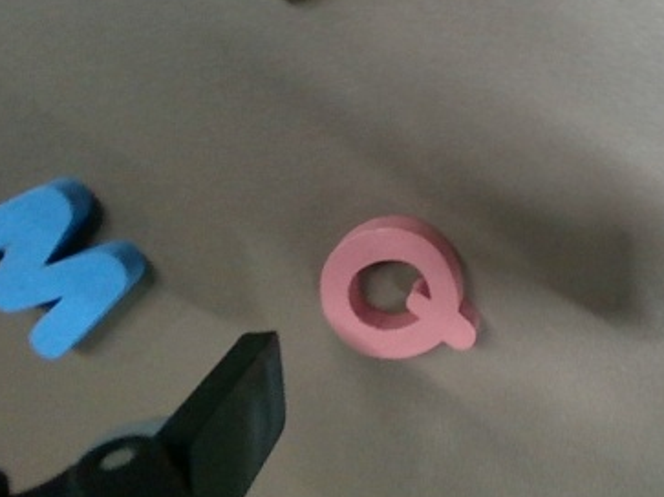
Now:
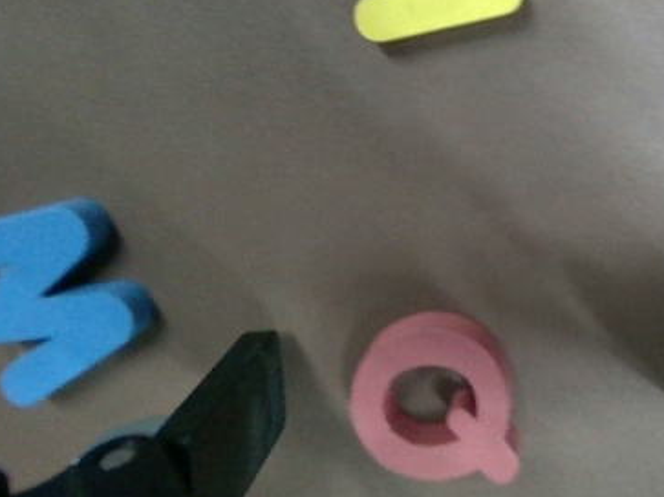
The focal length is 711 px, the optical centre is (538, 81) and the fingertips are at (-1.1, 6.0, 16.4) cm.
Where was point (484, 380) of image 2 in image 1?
[430, 265]
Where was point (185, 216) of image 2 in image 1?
[152, 177]
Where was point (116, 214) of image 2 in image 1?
[93, 186]
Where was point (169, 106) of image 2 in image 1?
[115, 84]
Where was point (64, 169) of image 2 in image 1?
[41, 156]
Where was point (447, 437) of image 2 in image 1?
[410, 319]
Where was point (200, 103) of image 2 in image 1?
[140, 76]
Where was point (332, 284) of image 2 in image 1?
[290, 211]
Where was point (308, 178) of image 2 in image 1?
[248, 123]
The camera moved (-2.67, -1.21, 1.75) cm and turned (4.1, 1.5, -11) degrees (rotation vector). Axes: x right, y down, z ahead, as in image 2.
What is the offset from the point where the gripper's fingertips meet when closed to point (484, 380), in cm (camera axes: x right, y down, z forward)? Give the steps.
Same point in image 1: (430, 265)
Lens distortion: small
With the camera's turn undone = (430, 265) rotated by (-4.1, -1.5, 11) degrees = (370, 295)
Shift in x = 370 − 484 = -114 px
Pixels from centre = 370 − 538 = -168 px
Depth = (focal length × move right − pixels from centre × move ahead) ÷ shift = (711 × (-2.67) − (-168) × 1.75) ÷ (-114) = (-1898.37 − (-294)) ÷ (-114) = -1604.37 ÷ (-114) = 14.1 cm
Right of the camera = (x − centre x) × depth ÷ focal length = (484 − 538) × 14.1 ÷ 711 = -1.1 cm
Down from the camera = (y − centre y) × depth ÷ focal length = (380 − 81) × 14.1 ÷ 711 = 5.9 cm
From the fingertips = (right, down, depth) − fingertips = (-1.1, 5.9, 14.1) − (-1.1, 6.0, 16.4) = (0.0, -0.1, -2.3) cm
Between the fingers? yes
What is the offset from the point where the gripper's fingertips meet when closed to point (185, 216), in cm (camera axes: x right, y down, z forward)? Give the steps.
Same point in image 1: (152, 177)
Lens distortion: small
With the camera's turn undone = (152, 177) rotated by (-4.1, -1.5, 11) degrees = (108, 151)
Shift in x = 108 − 185 = -77 px
Pixels from centre = 108 − 538 = -430 px
Depth = (focal length × move right − pixels from centre × move ahead) ÷ shift = (711 × (-2.67) − (-430) × 1.75) ÷ (-77) = (-1898.37 − (-752.5)) ÷ (-77) = -1145.87 ÷ (-77) = 14.9 cm
Right of the camera = (x − centre x) × depth ÷ focal length = (185 − 538) × 14.9 ÷ 711 = -7.4 cm
Down from the camera = (y − centre y) × depth ÷ focal length = (216 − 81) × 14.9 ÷ 711 = 2.8 cm
From the fingertips = (right, down, depth) − fingertips = (-7.4, 2.8, 14.9) − (-1.1, 6.0, 16.4) = (-6.3, -3.2, -1.5) cm
Between the fingers? no
